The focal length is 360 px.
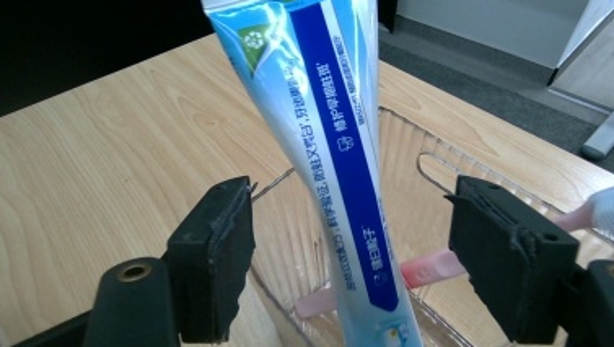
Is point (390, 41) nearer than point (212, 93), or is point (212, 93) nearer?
point (212, 93)

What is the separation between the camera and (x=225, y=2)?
0.289 feet

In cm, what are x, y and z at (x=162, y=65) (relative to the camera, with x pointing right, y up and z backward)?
(-17.2, 12.8, -42.9)

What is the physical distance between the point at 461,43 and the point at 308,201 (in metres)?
1.580

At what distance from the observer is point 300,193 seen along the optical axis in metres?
0.157

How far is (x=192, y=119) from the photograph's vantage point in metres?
0.356

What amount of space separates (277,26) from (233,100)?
296 mm

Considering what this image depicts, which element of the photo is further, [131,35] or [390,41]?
[390,41]

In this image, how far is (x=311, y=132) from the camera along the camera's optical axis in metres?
0.111

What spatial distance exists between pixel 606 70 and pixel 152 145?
1.743 metres

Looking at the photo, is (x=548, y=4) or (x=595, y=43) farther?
(x=595, y=43)

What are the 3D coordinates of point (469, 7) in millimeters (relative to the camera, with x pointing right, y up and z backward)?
(653, 665, -1395)

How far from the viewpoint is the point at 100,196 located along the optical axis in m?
0.295

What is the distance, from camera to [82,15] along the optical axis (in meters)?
0.586

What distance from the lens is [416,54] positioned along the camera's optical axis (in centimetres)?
153.8

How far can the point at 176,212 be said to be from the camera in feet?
0.907

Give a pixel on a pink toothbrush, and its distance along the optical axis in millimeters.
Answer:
(434, 269), 144 millimeters

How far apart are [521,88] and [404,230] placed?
1417mm
